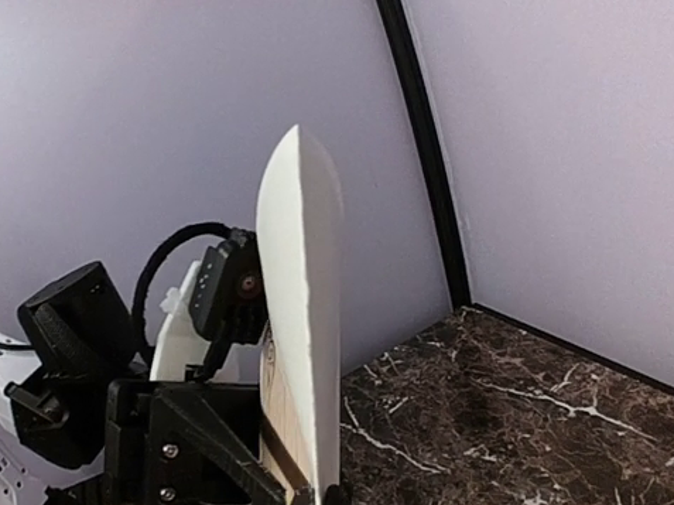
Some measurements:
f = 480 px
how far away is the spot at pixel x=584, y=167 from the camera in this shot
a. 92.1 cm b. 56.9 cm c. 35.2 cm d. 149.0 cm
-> b
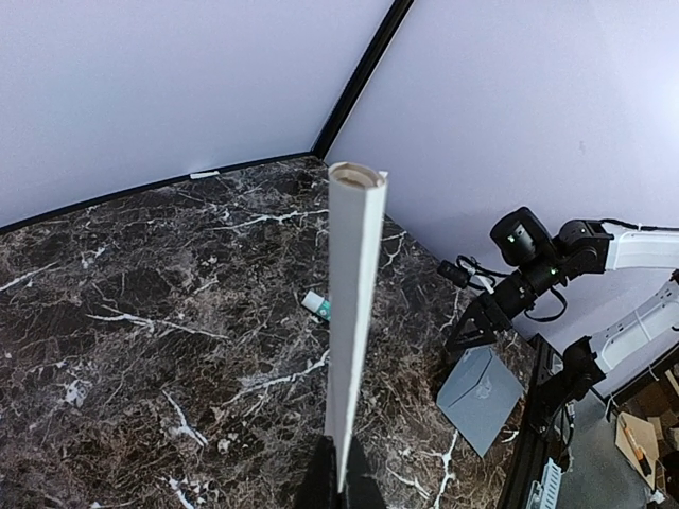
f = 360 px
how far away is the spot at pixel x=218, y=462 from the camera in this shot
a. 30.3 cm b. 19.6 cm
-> a
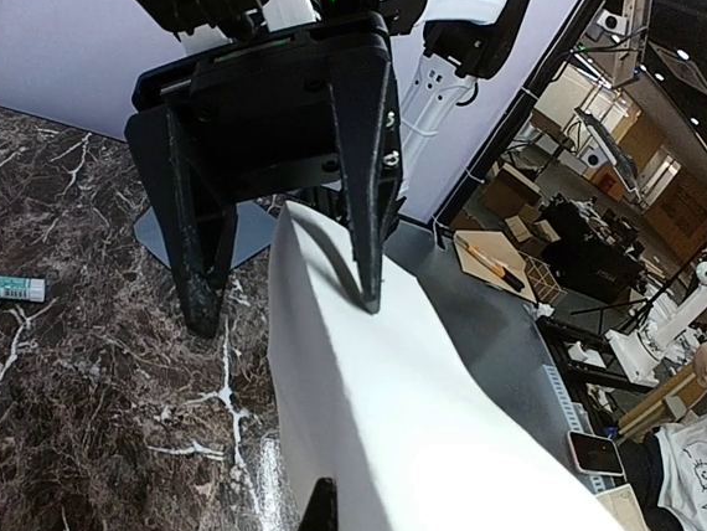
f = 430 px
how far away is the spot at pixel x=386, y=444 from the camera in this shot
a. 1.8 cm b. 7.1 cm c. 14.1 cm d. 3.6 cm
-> b
